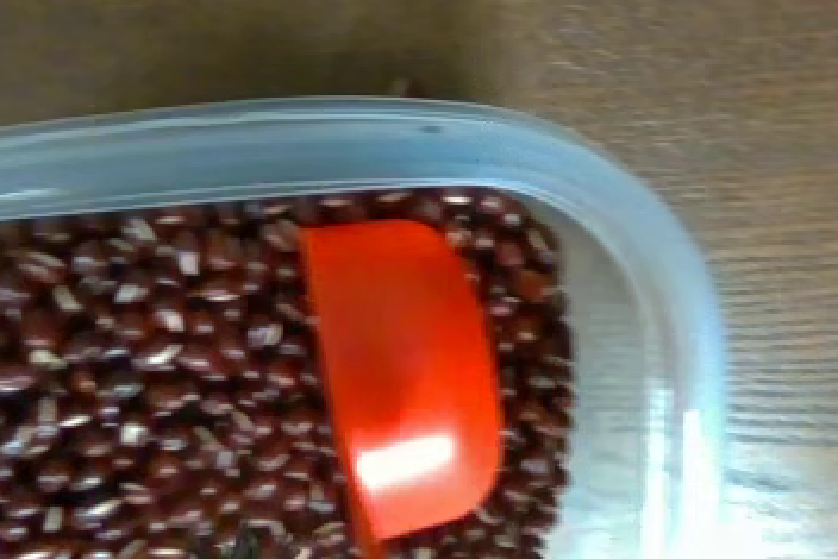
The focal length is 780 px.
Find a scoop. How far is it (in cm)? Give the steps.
Pixel: (408, 362)
Opposite edges: (348, 485), (500, 458)
Apparent span = √((500 − 348)² + (485 − 458)²) = 154 px
Real span ≈ 2.9 cm
Distance = focal length × real span / apparent span = 780 × 2.9 / 154 = 14.7 cm
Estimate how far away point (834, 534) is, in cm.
21.1
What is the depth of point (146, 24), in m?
0.17
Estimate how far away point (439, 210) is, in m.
0.14
